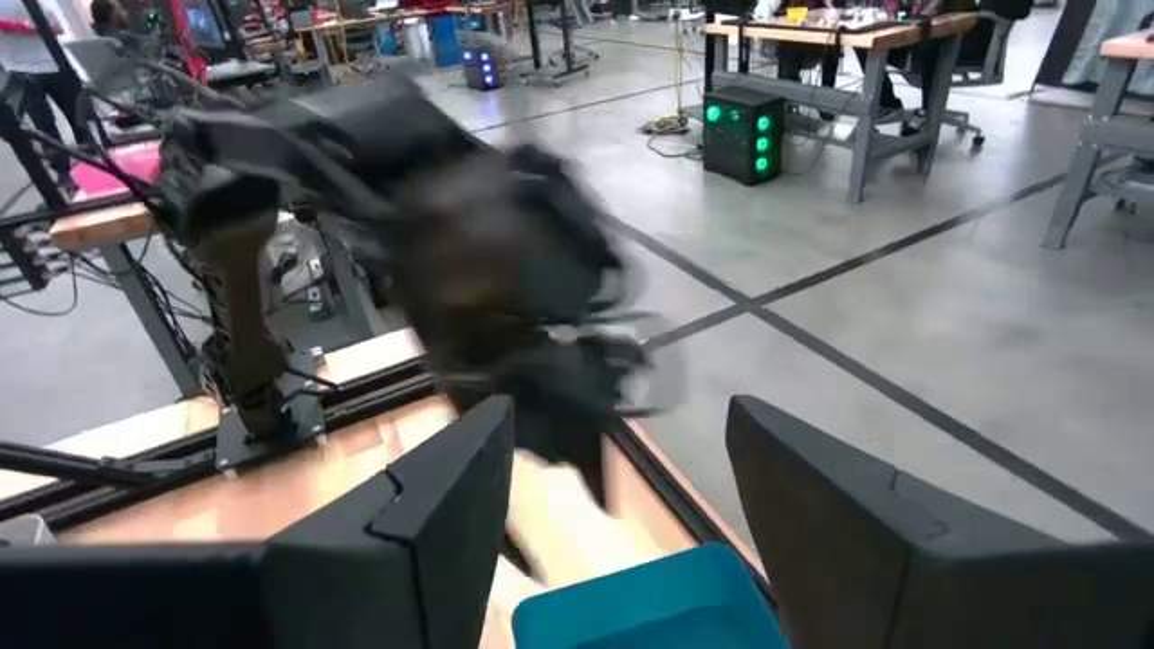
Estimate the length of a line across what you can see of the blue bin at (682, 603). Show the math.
Physical span: about 17.9 cm
Edges: (538, 596), (761, 596)
Span in pixels = 761 - 538 = 223 px
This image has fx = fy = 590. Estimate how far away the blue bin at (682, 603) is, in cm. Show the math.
Distance = focal length * physical span / span in pixels = 590 * 17.9 / 223 = 47.4 cm
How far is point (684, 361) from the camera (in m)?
2.183
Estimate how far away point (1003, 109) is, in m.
4.280
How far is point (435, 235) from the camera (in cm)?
26.4
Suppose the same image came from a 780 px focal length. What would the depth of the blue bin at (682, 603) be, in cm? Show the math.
Distance = focal length * physical span / span in pixels = 780 * 17.9 / 223 = 62.6 cm
